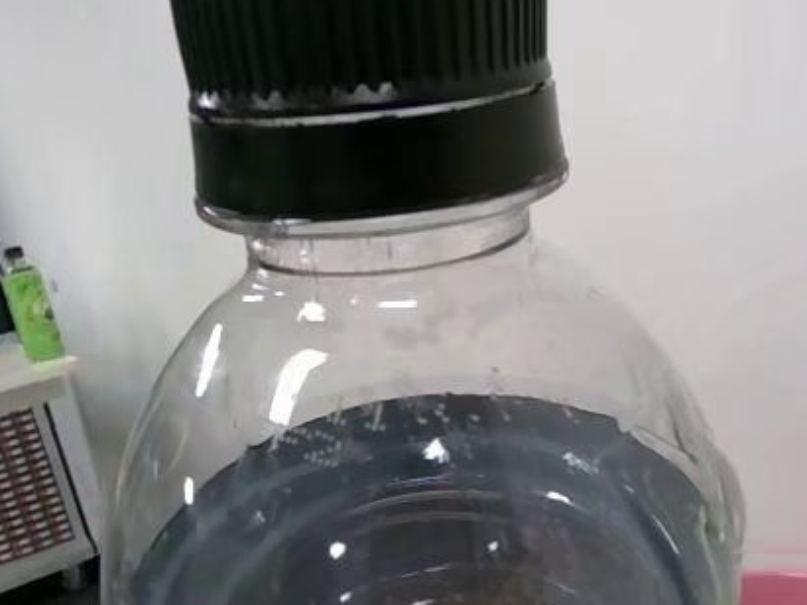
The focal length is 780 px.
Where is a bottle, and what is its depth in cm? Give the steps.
Pixel: (26, 296)
Opposite edges: (11, 247), (47, 359)
Size in the image = sqrt((47 - 11)**2 + (359 - 247)**2) = 118 px
True size ~ 21.4 cm
Depth = focal length * true size / size in the image = 780 * 21.4 / 118 = 141.5 cm
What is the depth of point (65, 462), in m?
3.037
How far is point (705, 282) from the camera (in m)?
0.410
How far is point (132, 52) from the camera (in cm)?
99.5
